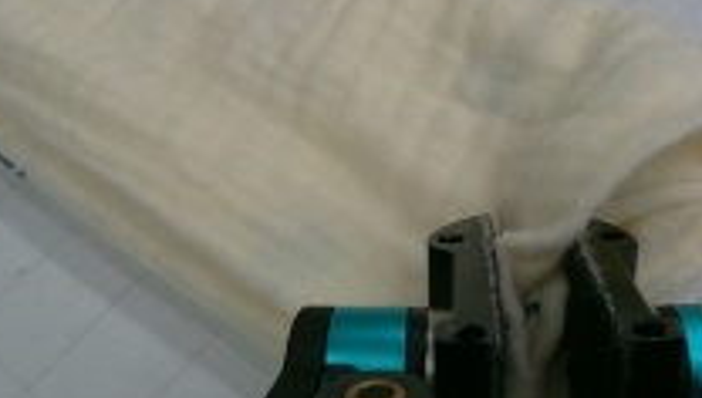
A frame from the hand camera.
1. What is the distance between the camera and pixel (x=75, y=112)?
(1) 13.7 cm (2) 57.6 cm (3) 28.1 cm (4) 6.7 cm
(1) 13.7 cm
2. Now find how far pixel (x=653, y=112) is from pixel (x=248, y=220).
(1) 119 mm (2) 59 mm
(2) 59 mm
